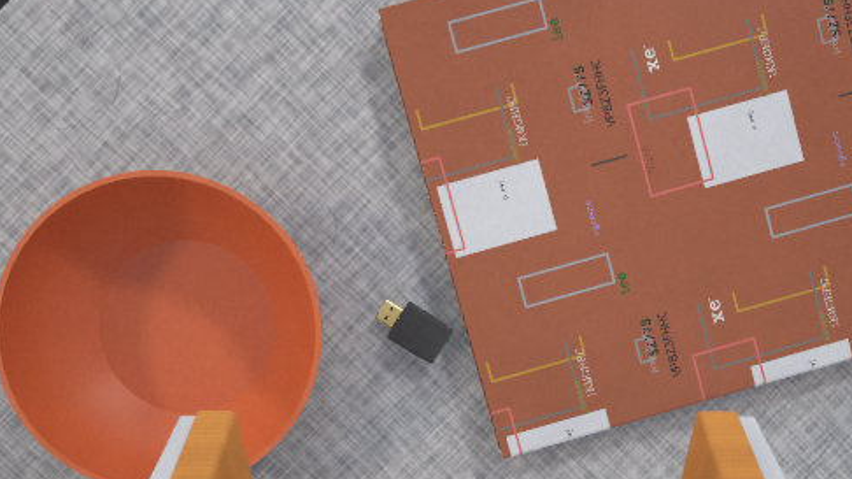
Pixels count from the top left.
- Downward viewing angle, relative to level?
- ~87°.
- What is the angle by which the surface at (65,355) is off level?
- ~47°.
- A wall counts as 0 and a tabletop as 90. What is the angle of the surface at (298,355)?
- ~37°.
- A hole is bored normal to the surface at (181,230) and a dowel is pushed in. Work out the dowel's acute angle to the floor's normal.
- ~38°.
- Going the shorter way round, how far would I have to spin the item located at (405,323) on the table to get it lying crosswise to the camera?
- ~32°.
